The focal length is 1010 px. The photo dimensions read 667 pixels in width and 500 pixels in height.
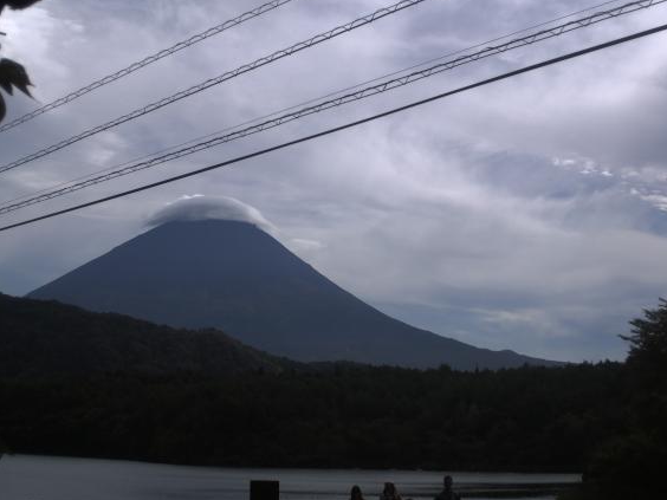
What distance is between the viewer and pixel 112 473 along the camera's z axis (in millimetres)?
79156

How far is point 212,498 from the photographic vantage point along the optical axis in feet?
189

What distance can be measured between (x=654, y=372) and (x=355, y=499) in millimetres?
11929

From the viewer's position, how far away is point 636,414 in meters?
24.3

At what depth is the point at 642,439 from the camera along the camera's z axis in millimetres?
22983

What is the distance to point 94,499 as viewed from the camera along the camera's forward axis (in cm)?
5396

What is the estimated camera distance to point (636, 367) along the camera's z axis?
82.8ft

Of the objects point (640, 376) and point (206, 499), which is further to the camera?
point (206, 499)

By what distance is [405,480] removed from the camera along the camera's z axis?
250ft

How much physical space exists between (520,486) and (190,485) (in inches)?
902

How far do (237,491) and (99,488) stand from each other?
855 centimetres

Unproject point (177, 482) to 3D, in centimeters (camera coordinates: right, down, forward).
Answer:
(-1100, 1647, 7181)

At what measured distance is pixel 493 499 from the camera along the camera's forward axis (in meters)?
56.4

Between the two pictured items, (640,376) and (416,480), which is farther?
(416,480)

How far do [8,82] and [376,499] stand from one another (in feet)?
169

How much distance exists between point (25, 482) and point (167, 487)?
9040 mm

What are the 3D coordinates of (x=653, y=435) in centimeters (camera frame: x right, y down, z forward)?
(725, 421, 2295)

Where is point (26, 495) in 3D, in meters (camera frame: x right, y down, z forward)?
(-16.43, 13.17, 54.41)

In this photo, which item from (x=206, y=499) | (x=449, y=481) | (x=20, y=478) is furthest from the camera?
(x=20, y=478)

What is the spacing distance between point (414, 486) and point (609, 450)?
145 ft

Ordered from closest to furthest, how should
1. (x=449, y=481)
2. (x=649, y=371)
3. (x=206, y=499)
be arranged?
(x=449, y=481) < (x=649, y=371) < (x=206, y=499)

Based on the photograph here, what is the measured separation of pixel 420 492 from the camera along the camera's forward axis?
194ft
